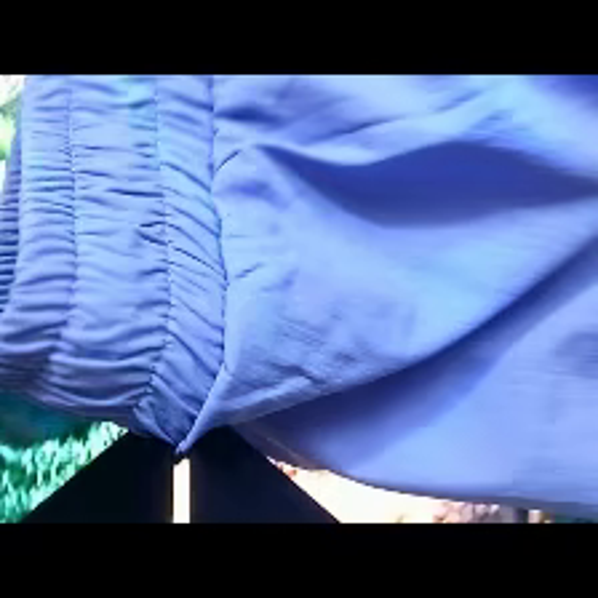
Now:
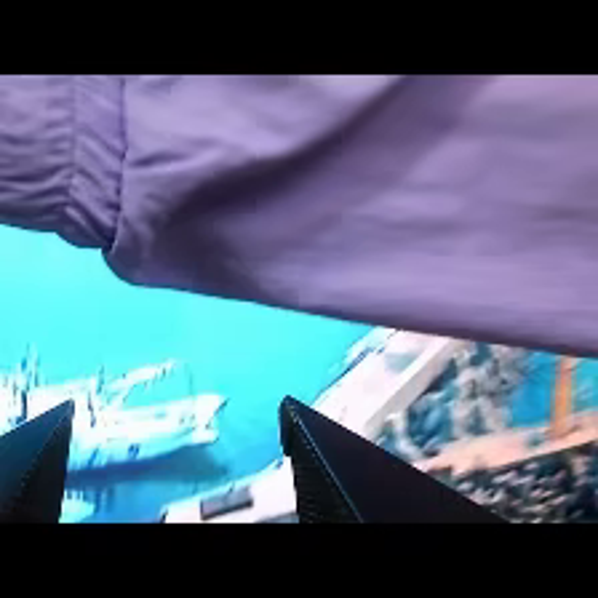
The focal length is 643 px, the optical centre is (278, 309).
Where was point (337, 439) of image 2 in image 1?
on the gripper
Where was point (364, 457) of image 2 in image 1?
on the gripper
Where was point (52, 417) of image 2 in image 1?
on the gripper
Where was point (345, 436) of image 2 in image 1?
on the gripper
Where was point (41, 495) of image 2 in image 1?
on the gripper
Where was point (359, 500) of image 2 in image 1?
on the gripper
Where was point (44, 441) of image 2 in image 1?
on the gripper
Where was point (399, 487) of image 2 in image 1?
on the gripper
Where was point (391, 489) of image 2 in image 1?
on the gripper
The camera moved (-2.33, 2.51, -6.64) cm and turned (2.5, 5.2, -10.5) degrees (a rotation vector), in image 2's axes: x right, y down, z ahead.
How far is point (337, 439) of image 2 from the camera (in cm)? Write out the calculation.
Match in image 1: it moves with the camera, so can't triangulate
Estimated depth ≈ 13.6 cm
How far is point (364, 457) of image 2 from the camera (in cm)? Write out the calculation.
Match in image 1: it moves with the camera, so can't triangulate
Estimated depth ≈ 12.6 cm
